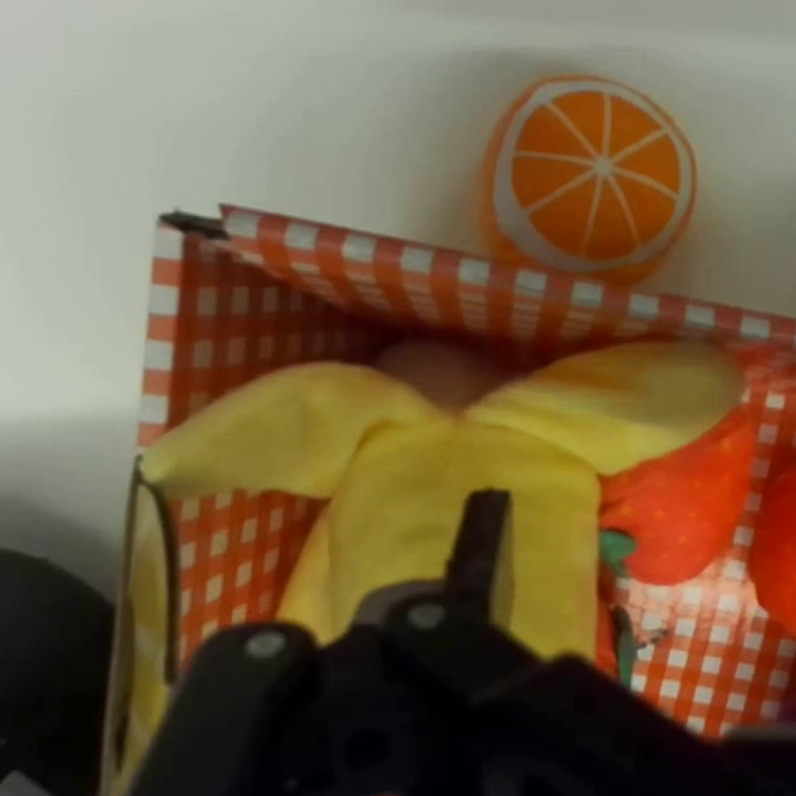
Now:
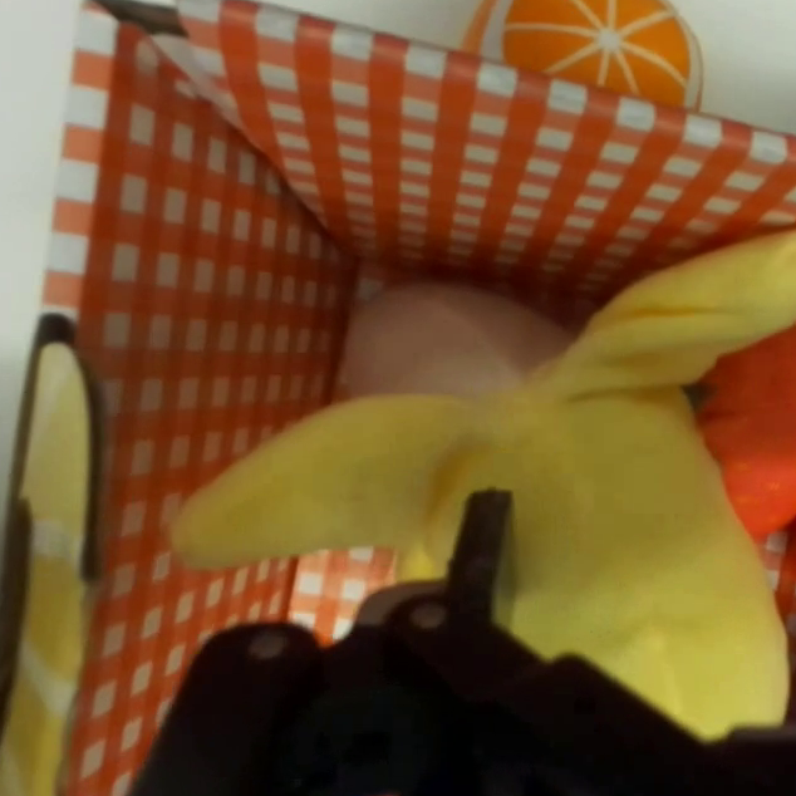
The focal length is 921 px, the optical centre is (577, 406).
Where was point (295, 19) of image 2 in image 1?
[315, 232]
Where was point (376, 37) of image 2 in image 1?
[377, 242]
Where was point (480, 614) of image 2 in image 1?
on the gripper
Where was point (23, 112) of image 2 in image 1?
[129, 215]
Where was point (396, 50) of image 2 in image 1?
[392, 255]
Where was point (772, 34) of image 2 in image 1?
[772, 122]
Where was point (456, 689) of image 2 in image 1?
on the gripper
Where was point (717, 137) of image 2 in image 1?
[655, 311]
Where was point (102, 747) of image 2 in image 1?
hidden
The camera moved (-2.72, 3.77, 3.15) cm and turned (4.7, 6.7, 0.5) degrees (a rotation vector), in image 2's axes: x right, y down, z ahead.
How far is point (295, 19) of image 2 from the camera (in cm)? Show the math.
Same point in image 1: (315, 232)
Lens distortion: small
With the camera's turn undone = (315, 232) rotated by (-4.7, -6.7, -0.5) degrees = (197, 307)
Parallax in y = 307 - 19 = 288 px
Pixels from centre = 307 - 406 = -99 px
Depth = (focal length × move down - pixels from centre × move ahead) / parallax = (921 × 3.77 - (-99) × 3.15) / 288 = (3472.17 - (-311.85)) / 288 = 3784.02 / 288 = 13.1 cm
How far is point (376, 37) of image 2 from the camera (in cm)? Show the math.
Same point in image 1: (377, 242)
Lens distortion: small
With the camera's turn undone = (377, 242) rotated by (-4.7, -6.7, -0.5) degrees = (263, 317)
Parallax in y = 317 - 37 = 280 px
Pixels from centre = 317 - 406 = -89 px
Depth = (focal length × move down - pixels from centre × move ahead) / parallax = (921 × 3.77 - (-89) × 3.15) / 280 = (3472.17 - (-280.35)) / 280 = 3752.52 / 280 = 13.4 cm
